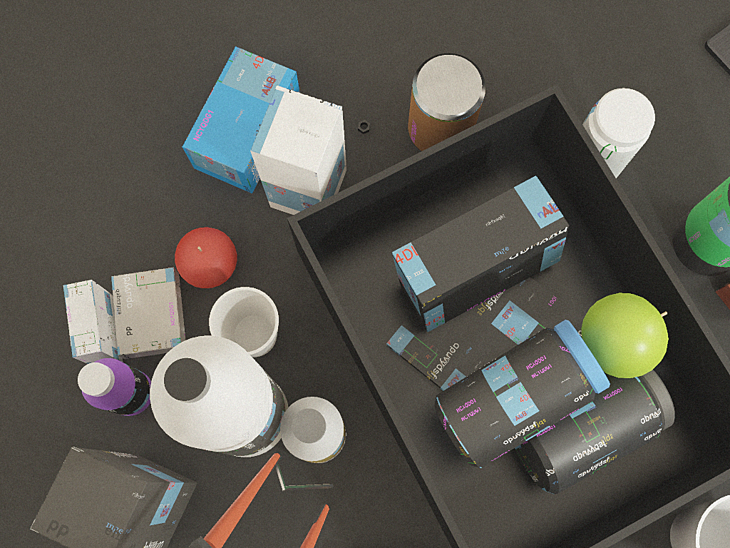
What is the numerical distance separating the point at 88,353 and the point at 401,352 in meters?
0.313

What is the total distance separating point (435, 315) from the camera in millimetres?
870

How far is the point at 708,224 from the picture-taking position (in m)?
0.849

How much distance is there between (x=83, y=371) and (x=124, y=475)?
14.3 centimetres

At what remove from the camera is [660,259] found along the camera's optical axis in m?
0.818

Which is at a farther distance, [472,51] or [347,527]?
[472,51]

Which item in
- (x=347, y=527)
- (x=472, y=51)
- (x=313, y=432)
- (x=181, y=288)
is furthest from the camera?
(x=472, y=51)

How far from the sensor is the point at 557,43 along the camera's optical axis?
1.003 meters

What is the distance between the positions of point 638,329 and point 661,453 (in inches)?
7.68

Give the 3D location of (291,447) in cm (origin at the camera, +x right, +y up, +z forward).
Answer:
(-6.7, -15.8, 79.3)

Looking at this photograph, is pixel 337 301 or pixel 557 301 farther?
pixel 557 301

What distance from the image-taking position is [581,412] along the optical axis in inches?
31.73

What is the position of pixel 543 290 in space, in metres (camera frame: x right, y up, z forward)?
(0.190, -0.018, 0.921)

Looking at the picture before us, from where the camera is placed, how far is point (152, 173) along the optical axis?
968mm

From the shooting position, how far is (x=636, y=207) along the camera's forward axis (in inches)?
37.62

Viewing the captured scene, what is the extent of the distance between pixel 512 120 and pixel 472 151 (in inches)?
2.17

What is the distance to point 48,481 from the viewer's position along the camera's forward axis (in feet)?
2.919
